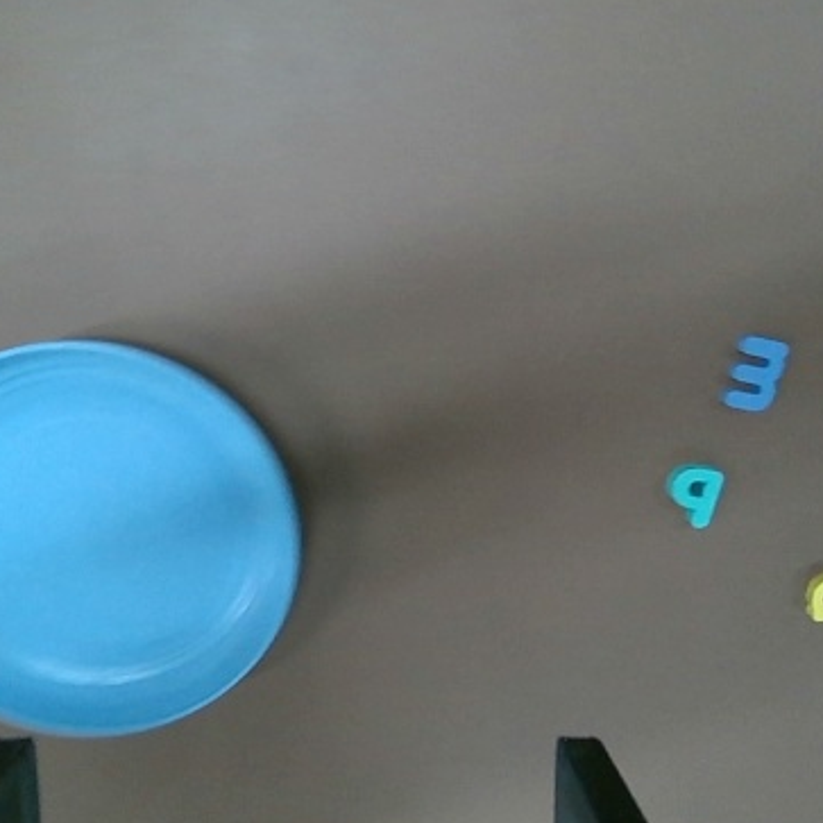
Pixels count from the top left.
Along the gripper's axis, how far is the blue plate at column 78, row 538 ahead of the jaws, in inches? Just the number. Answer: 10.1
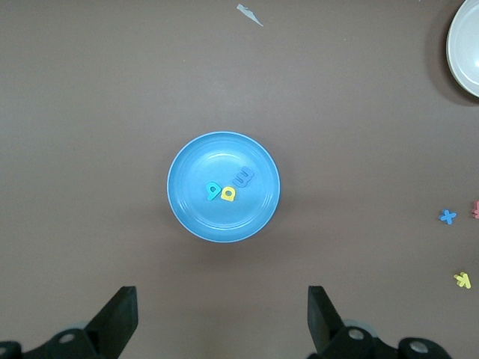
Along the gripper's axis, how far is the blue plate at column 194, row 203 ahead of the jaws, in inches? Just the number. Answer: 14.2
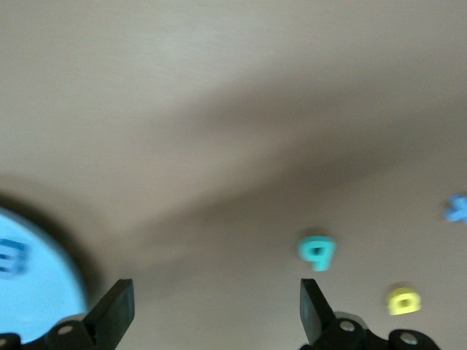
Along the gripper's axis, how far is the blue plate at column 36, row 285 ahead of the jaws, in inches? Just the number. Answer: 3.4
